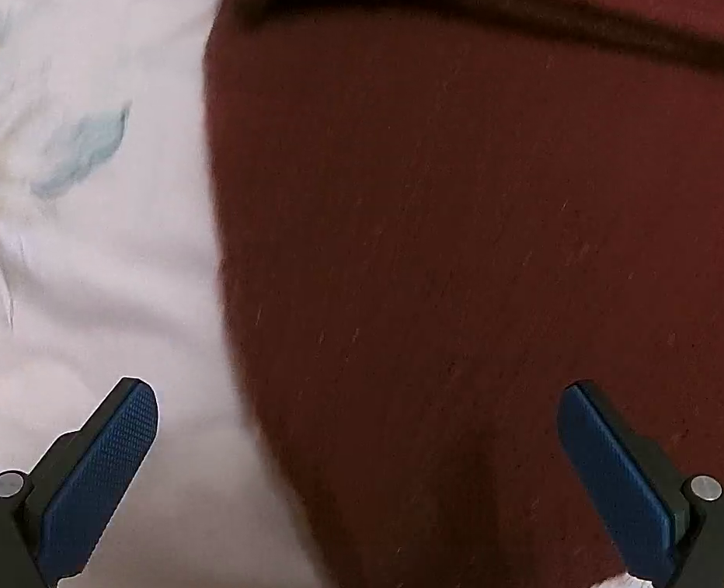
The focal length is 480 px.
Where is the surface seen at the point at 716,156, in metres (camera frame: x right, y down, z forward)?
(0.163, -0.058, 0.167)

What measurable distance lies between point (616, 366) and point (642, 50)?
0.509 feet

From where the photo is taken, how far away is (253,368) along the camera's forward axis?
0.142 meters

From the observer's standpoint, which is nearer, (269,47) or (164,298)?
(164,298)

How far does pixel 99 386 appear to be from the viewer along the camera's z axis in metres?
0.140

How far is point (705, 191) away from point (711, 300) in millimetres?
49

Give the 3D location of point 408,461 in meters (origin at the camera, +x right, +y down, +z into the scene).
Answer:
(0.014, 0.049, 0.134)

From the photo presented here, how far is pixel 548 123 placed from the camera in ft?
0.545

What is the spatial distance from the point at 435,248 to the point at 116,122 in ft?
0.446

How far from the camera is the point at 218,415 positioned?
0.138m

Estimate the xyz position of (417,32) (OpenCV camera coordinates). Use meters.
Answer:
(0.024, -0.108, 0.176)

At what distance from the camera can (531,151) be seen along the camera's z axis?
0.162 m

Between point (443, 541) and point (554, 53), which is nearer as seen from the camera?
point (443, 541)

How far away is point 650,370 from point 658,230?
54mm

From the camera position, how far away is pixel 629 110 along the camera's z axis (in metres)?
0.170

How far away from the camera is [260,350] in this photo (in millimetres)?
143

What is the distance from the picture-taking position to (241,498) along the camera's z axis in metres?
0.131

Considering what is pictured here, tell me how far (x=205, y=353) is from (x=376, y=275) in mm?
59

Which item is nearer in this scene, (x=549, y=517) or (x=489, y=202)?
(x=549, y=517)

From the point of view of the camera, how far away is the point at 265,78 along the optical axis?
0.169m

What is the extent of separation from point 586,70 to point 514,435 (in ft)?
0.502
